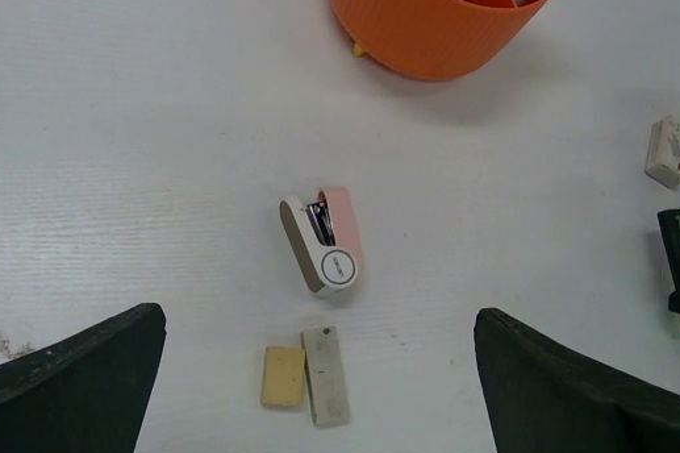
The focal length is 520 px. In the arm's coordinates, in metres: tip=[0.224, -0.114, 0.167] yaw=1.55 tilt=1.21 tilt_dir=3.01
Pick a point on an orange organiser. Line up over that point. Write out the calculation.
Orange organiser: pixel (436, 30)
Where the gripper would land: (243, 366)
Gap right in the picture ~ 0.095 m
Gap up in the picture ~ 0.199 m
Picture right, in the arm's axes = (cos(yaw), sin(yaw)) = (cos(1.55), sin(1.55)) = (0.021, 1.000)
Picture up, in the arm's axes = (-sin(yaw), cos(yaw)) = (-1.000, 0.021)
Move = gap right * picture right + gap up * picture up = 0.095 * (0.021, 1.000) + 0.199 * (-1.000, 0.021) = (-0.197, 0.099) m
Goal = tip + move = (0.224, -0.114) + (-0.197, 0.099) = (0.027, -0.015) m
Length of the move = sqrt((-0.197)**2 + 0.099**2) = 0.220 m
Already lined up (within 0.02 m)? 0.220 >= 0.02, so no
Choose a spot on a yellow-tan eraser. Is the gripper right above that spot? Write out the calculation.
Yellow-tan eraser: pixel (283, 361)
Where the gripper would land: (243, 366)
Gap right in the picture ~ 0.020 m
Gap up in the picture ~ 0.003 m
Picture right, in the arm's axes = (cos(yaw), sin(yaw)) = (cos(1.55), sin(1.55)) = (0.021, 1.000)
Picture up, in the arm's axes = (-sin(yaw), cos(yaw)) = (-1.000, 0.021)
Move = gap right * picture right + gap up * picture up = 0.020 * (0.021, 1.000) + 0.003 * (-1.000, 0.021) = (-0.003, 0.020) m
Goal = tip + move = (0.224, -0.114) + (-0.003, 0.020) = (0.221, -0.094) m
Length of the move = sqrt((-0.003)**2 + 0.020**2) = 0.02022 m
Lined up (within 0.02 m)? 0.02022 >= 0.02, so no
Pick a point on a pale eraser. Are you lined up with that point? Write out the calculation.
Pale eraser: pixel (672, 140)
Where the gripper would land: (243, 366)
Gap right in the picture ~ 0.342 m
Gap up in the picture ~ 0.197 m
Picture right, in the arm's axes = (cos(yaw), sin(yaw)) = (cos(1.55), sin(1.55)) = (0.021, 1.000)
Picture up, in the arm's axes = (-sin(yaw), cos(yaw)) = (-1.000, 0.021)
Move = gap right * picture right + gap up * picture up = 0.342 * (0.021, 1.000) + 0.197 * (-1.000, 0.021) = (-0.190, 0.346) m
Goal = tip + move = (0.224, -0.114) + (-0.190, 0.346) = (0.034, 0.232) m
Length of the move = sqrt((-0.190)**2 + 0.346**2) = 0.395 m
Lined up (within 0.02 m)? 0.395 >= 0.02, so no
